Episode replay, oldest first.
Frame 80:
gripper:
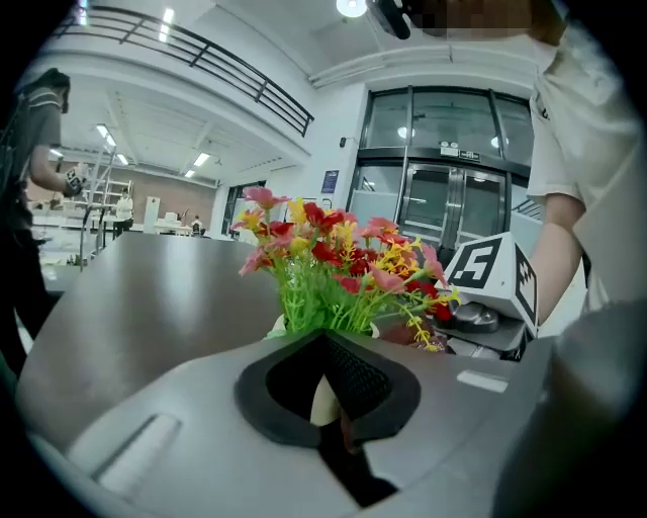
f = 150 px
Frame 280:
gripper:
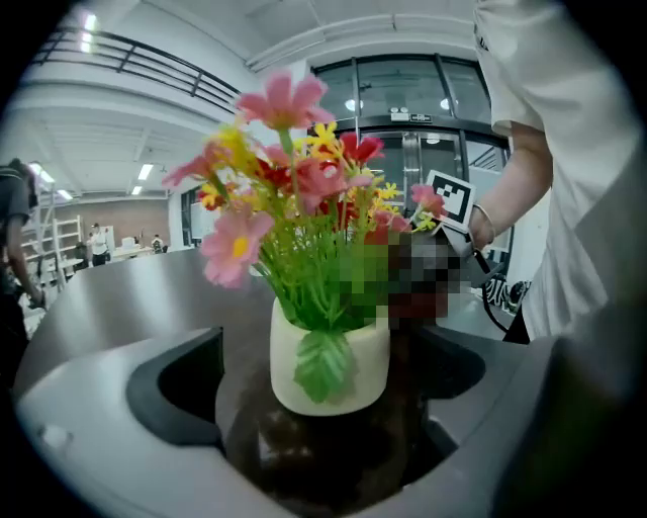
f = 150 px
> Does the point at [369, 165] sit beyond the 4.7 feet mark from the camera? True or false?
True.
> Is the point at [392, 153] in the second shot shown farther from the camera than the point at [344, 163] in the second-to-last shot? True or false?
False.
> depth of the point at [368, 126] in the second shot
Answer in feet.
6.7 feet.
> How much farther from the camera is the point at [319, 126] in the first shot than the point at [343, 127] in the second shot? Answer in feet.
2.2 feet.
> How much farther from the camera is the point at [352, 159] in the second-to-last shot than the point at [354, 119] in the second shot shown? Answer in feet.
1.7 feet.
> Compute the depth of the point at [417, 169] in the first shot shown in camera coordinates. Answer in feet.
7.0 feet.
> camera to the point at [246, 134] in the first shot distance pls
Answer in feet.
6.7 feet.
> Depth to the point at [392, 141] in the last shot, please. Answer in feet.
6.6 feet.
